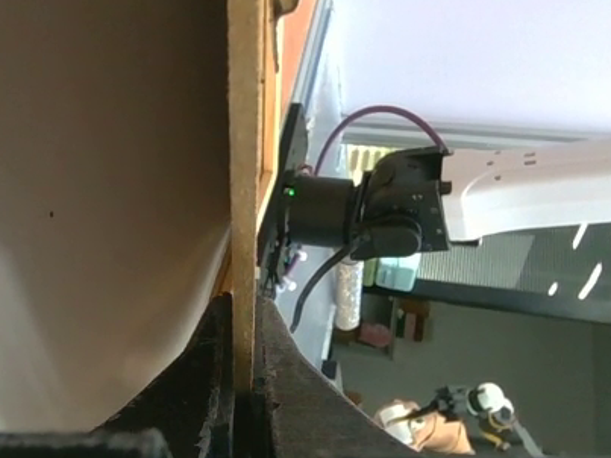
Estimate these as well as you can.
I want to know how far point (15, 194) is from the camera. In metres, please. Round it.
0.20 metres
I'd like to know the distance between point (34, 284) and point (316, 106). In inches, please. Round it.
21 inches
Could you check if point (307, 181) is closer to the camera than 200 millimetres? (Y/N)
N
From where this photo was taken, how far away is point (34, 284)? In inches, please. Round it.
9 inches
